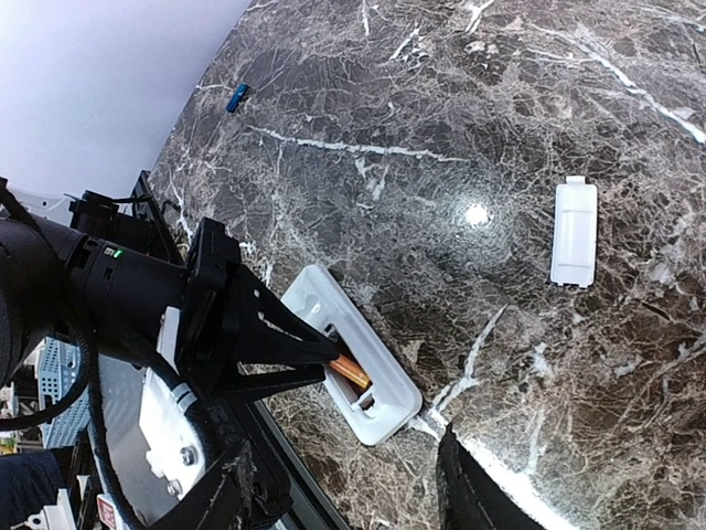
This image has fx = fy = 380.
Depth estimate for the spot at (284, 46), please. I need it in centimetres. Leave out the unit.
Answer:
41.1
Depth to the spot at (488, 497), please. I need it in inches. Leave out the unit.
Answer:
2.5
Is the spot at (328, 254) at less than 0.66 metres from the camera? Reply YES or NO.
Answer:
YES.
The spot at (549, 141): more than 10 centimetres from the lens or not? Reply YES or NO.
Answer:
YES.
